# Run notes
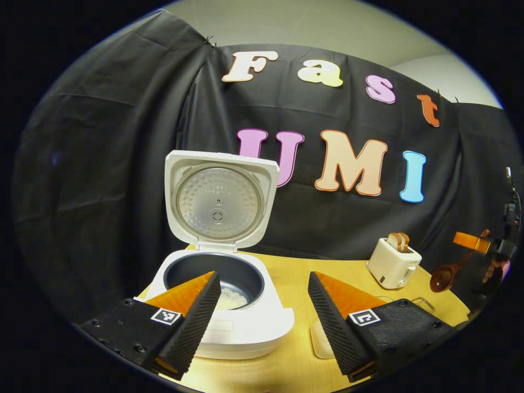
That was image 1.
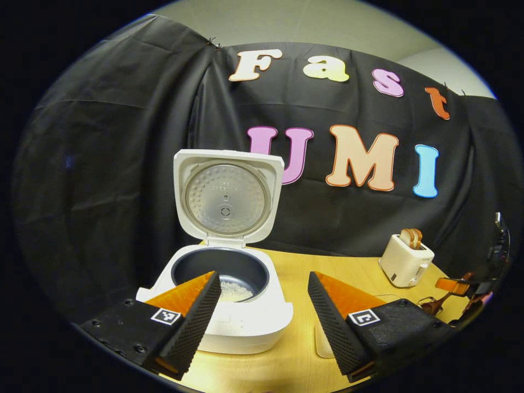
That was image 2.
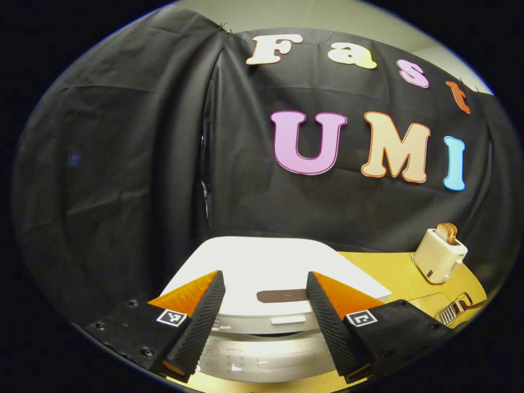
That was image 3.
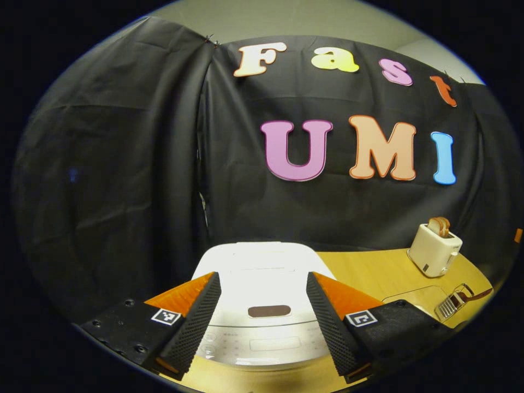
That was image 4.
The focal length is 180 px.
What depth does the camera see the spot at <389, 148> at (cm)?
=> 54.1
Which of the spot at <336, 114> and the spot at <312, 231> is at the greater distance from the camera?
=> spot at <312, 231>
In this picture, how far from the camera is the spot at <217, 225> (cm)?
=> 76.8
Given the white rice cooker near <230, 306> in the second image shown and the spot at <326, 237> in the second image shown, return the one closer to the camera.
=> white rice cooker near <230, 306> in the second image shown
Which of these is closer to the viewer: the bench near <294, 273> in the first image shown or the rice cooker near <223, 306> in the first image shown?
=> rice cooker
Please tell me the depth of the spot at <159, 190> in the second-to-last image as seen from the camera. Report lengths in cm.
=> 51.8
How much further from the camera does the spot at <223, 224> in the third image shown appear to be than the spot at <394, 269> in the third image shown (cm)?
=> 32.4
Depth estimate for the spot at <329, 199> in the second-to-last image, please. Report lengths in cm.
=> 65.2
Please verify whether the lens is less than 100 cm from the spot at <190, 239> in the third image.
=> yes
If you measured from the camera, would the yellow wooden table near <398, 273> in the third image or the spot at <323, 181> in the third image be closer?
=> yellow wooden table near <398, 273> in the third image
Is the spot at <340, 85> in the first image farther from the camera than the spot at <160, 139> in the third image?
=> yes
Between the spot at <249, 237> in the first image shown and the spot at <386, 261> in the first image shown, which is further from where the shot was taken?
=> spot at <386, 261> in the first image shown
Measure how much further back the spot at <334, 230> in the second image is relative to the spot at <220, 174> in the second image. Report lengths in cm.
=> 38.7
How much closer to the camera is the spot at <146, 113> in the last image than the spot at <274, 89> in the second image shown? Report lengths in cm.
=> 25.8
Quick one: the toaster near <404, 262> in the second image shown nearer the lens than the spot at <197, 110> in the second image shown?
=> yes
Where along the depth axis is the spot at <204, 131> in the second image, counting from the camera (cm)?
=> 73.5
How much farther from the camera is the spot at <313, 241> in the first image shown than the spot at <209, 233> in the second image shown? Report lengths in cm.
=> 36.4
